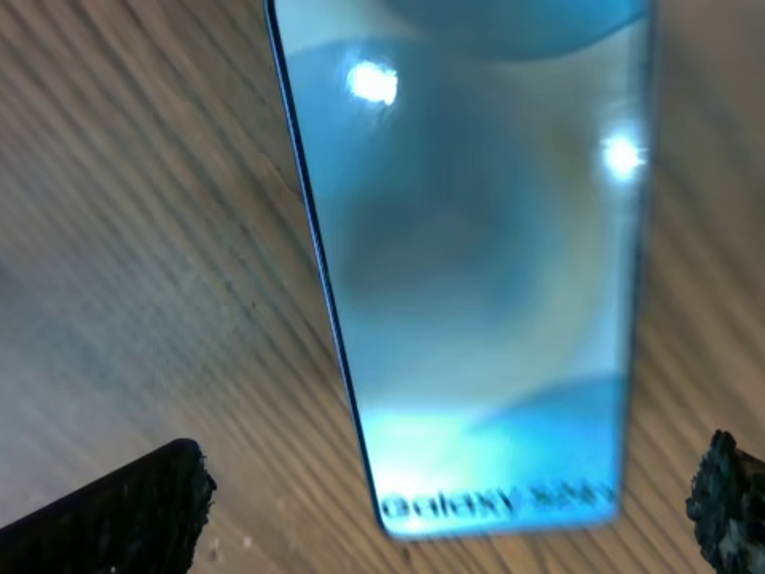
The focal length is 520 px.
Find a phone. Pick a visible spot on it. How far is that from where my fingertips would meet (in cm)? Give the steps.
Where the fingertips would meet: pixel (455, 471), depth ≈ 9.5 cm
Phone: pixel (467, 104), depth ≈ 10.9 cm
Ahead = object depth - fingertip depth = 10.9 - 9.5 = 1.4 cm
Right of the fingertips ≈ 0.2 cm
Down from the fingertips ≈ -7.2 cm
Straight-line distance = √(ahead² + right² + down²) = √(1.4² + 0.2² + (-7.2)²) = 7.3 cm
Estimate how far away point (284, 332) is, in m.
0.141
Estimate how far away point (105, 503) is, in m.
0.070
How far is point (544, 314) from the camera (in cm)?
13.1
